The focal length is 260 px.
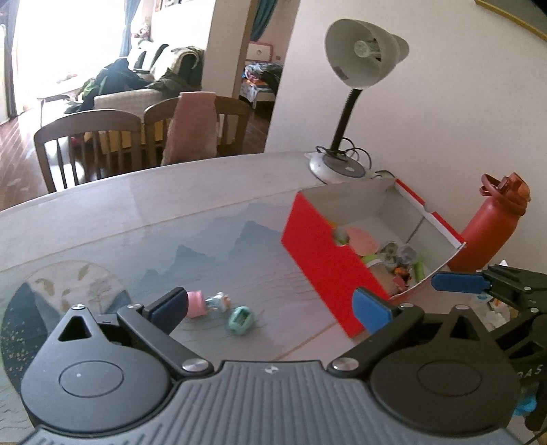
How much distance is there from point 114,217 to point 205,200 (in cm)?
18.0

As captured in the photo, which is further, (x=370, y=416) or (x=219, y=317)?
(x=219, y=317)

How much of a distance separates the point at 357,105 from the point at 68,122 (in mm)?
1024

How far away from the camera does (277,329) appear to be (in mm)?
322

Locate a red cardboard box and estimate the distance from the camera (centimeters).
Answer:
(325, 253), 34.5 centimeters

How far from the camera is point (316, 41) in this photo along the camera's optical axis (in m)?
0.813

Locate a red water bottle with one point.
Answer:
(492, 226)

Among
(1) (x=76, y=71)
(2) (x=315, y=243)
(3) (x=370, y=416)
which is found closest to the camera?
(3) (x=370, y=416)

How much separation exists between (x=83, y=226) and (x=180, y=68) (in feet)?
5.604

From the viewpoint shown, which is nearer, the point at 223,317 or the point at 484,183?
the point at 223,317

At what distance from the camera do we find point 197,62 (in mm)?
1603

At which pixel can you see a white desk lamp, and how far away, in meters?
[362,62], 0.389 meters

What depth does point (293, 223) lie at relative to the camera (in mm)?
396

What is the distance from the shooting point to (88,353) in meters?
0.055

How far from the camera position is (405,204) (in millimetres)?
491

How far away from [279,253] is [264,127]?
106.28 inches

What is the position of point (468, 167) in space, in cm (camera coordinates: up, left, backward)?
(16.4, -53.9, -53.4)

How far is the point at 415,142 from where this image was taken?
65.2 cm

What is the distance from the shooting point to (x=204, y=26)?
58.40 inches

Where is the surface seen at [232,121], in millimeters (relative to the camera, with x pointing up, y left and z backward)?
(488, 174, -1101)
